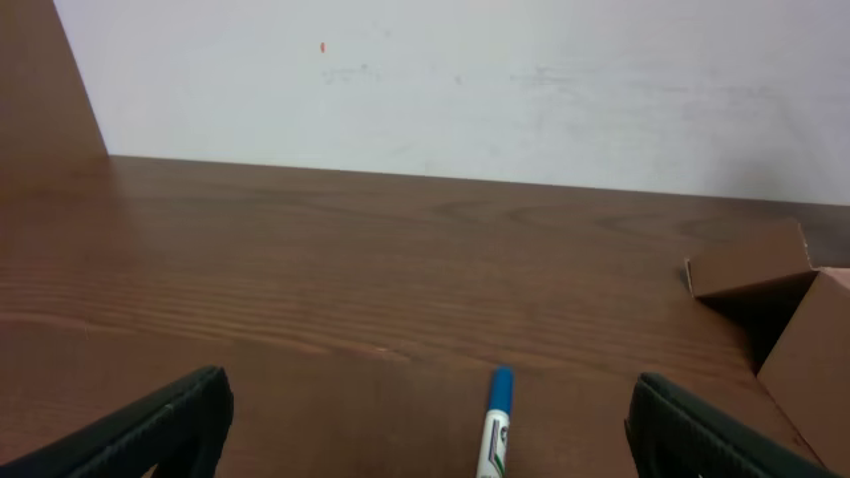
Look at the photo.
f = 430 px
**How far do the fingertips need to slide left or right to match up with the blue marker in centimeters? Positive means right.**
+4.4

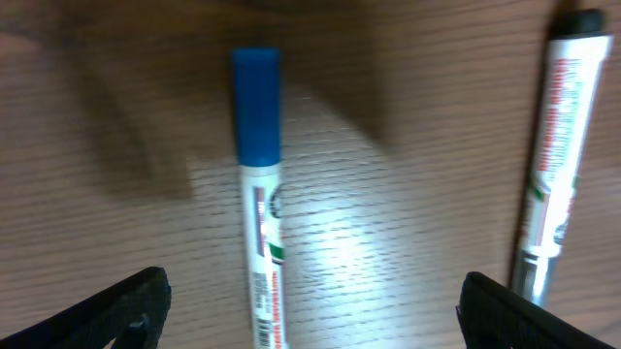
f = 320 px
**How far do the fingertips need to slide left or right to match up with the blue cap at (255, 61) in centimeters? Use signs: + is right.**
-1.7

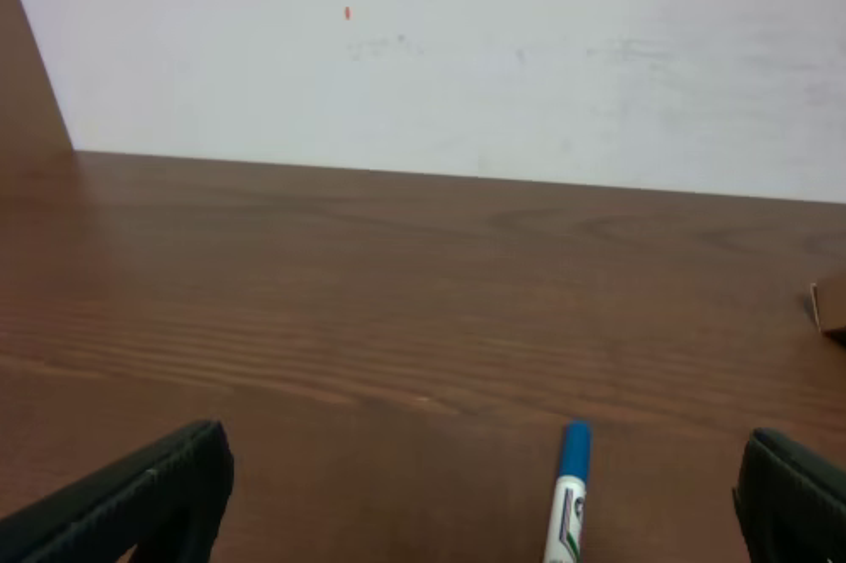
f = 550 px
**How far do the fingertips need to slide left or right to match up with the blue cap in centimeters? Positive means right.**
+5.3

